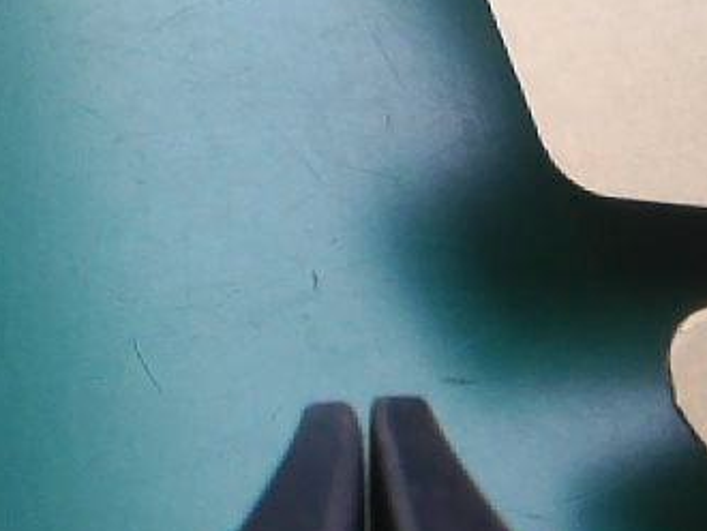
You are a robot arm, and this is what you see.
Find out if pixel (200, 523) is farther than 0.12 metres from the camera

Yes

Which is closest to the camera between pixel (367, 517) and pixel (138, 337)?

pixel (367, 517)

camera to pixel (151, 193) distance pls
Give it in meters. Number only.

0.327

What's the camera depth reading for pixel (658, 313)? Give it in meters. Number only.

0.316

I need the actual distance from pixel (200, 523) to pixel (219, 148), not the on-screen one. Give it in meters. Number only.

0.123

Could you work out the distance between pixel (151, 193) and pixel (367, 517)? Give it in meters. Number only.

0.238

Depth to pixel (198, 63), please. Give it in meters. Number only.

0.360

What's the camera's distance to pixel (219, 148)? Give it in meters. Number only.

0.339

